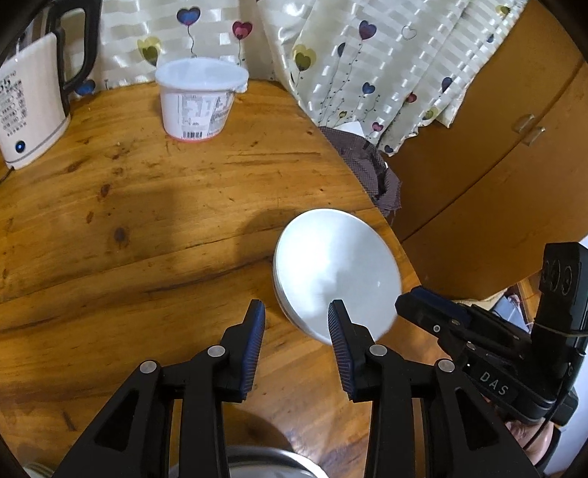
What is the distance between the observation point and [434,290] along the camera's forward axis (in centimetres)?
88.5

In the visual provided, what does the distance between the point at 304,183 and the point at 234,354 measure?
24.6 cm

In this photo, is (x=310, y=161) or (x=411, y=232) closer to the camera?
(x=310, y=161)

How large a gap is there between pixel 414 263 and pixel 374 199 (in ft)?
1.640

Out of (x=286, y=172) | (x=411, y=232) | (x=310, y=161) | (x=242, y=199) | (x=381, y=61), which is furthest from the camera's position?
(x=411, y=232)

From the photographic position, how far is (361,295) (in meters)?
0.176

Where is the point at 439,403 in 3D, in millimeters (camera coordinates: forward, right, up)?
(47, 45, -50)

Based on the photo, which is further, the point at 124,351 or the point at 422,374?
the point at 124,351

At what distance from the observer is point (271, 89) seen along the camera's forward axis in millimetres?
416

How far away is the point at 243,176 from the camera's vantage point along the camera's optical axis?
26.1 centimetres

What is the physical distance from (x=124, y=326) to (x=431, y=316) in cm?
23.3

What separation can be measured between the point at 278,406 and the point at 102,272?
19.0cm

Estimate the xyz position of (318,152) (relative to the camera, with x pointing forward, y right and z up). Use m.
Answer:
(0.343, 0.039, 0.135)

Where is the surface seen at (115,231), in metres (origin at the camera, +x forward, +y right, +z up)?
(0.172, -0.170, 0.009)

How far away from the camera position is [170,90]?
18.8 cm

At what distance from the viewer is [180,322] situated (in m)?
0.161

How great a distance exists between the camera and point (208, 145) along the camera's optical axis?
26.8 centimetres

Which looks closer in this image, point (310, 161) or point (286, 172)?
point (286, 172)

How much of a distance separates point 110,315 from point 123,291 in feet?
0.081

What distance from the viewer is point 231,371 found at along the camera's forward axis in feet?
0.233

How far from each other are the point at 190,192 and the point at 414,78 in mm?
758

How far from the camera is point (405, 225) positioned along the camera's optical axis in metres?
0.942

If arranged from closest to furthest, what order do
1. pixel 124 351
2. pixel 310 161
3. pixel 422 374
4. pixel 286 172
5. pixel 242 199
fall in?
pixel 422 374 → pixel 124 351 → pixel 242 199 → pixel 286 172 → pixel 310 161
